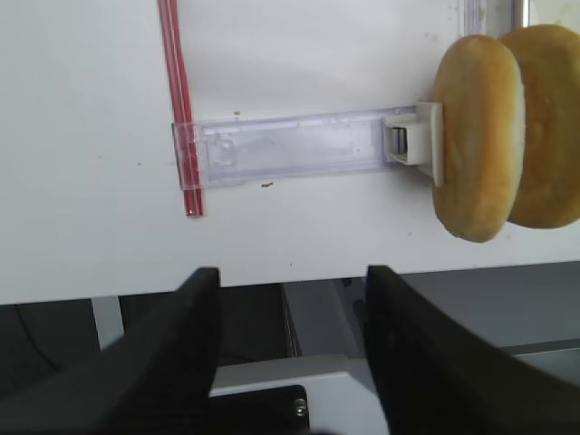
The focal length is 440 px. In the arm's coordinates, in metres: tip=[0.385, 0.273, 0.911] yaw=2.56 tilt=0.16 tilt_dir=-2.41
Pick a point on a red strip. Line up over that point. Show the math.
Red strip: pixel (184, 103)
Going straight down, the gripper lands at: (280, 189)
Offset right in the picture ≈ -0.055 m
Offset up in the picture ≈ 0.050 m
Picture right, in the arm's axes = (cos(yaw), sin(yaw)) = (cos(2.56), sin(2.56)) = (-0.836, 0.549)
Picture up, in the arm's axes = (-sin(yaw), cos(yaw)) = (-0.549, -0.836)
Move = offset right * picture right + offset up * picture up = -0.055 * (-0.836, 0.549) + 0.050 * (-0.549, -0.836) = (0.019, -0.072) m
New position = tip + move = (0.385, 0.273) + (0.019, -0.072) = (0.404, 0.201) m
Length of the move = sqrt(0.019^2 + (-0.072)^2) = 0.074 m
Lined up before moving (within 0.02 m)? 0.074 >= 0.02, so no
